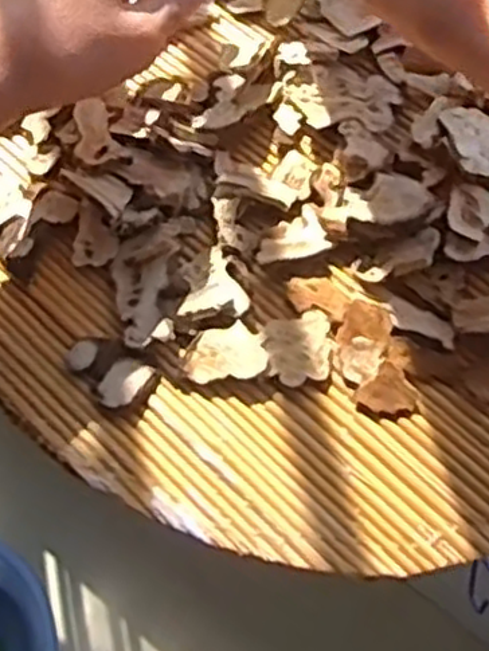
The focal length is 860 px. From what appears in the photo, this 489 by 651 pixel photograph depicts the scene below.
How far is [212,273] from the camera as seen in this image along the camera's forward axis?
1.192 feet

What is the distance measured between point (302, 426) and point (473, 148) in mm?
144

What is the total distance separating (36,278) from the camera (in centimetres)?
36.8

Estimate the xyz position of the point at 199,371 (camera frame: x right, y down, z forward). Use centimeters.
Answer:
(-1.8, 1.8, 34.9)

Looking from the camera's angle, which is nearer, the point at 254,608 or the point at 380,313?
the point at 380,313

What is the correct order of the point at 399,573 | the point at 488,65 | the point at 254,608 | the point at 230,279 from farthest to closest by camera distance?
the point at 254,608 > the point at 230,279 > the point at 399,573 > the point at 488,65

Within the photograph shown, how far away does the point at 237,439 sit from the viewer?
0.344 m

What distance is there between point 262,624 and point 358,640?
0.532 feet

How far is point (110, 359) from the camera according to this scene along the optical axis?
349 millimetres

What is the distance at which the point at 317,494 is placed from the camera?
0.337 m

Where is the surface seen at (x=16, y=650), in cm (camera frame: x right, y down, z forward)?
(-38.4, 54.2, 149.4)

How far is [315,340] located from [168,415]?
0.066m

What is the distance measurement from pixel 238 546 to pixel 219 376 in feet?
0.210

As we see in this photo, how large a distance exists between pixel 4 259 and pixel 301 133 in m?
0.146

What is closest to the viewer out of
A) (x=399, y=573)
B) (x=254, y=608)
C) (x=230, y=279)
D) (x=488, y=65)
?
(x=488, y=65)

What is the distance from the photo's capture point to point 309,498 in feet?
1.105

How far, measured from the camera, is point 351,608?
1.481m

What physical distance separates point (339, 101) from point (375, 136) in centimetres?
2.4

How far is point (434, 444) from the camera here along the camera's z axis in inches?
13.56

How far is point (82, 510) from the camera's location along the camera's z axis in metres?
1.575

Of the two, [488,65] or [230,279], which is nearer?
[488,65]

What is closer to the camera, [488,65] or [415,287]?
[488,65]

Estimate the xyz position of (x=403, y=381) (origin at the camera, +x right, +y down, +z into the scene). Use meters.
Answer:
(0.063, 0.022, 0.349)
